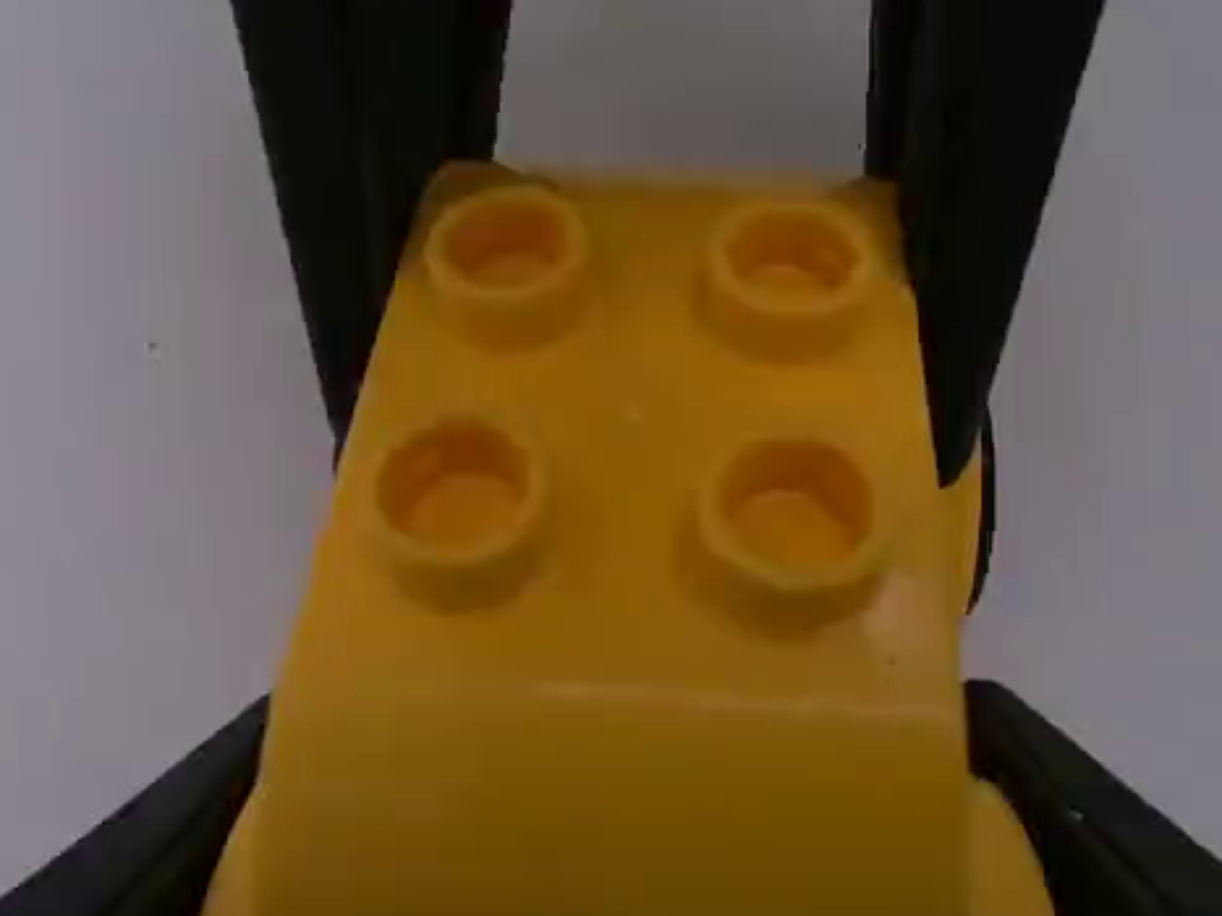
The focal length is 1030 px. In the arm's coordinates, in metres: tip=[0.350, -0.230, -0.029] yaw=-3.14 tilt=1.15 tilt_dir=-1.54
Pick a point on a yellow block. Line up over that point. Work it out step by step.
Yellow block: at (618, 728)
Where the gripper would land: (632, 744)
Error right in the image ~ 0.003 m
Error up in the image ~ -0.016 m
Image right, in the arm's axes = (cos(yaw), sin(yaw)) = (cos(-3.14), sin(-3.14)) = (-1.000, -0.002)
Image up, in the arm's axes = (-sin(yaw), cos(yaw)) = (0.002, -1.000)
Move = error right * image right + error up * image up = 0.003 * (-1.000, -0.002) + (-0.016) * (0.002, -1.000) = (-0.003, 0.016) m
Target = tip + move = (0.350, -0.230) + (-0.003, 0.016) = (0.347, -0.214) m
Length of the move = sqrt((-0.003)**2 + 0.016**2) = 0.016 m
Lined up to begin with (within 0.02 m)? 0.016 < 0.02, so yes
